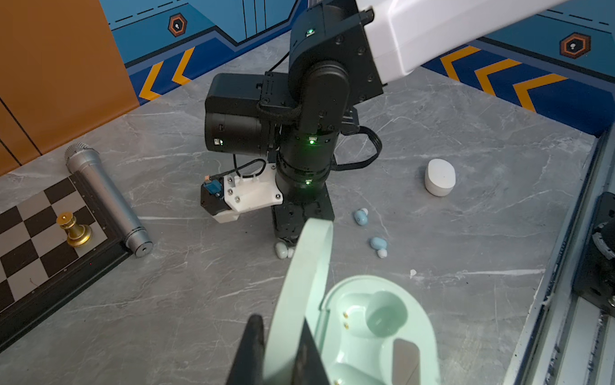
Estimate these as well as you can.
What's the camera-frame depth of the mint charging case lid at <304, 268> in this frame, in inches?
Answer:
3.7 inches
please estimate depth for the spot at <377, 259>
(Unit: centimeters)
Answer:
43.5 centimeters
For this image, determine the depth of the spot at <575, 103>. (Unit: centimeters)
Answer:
65.9 centimeters
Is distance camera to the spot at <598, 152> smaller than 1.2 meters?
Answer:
yes
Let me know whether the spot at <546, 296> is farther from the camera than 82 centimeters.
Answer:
no
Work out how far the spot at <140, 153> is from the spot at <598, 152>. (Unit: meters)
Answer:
0.825 meters
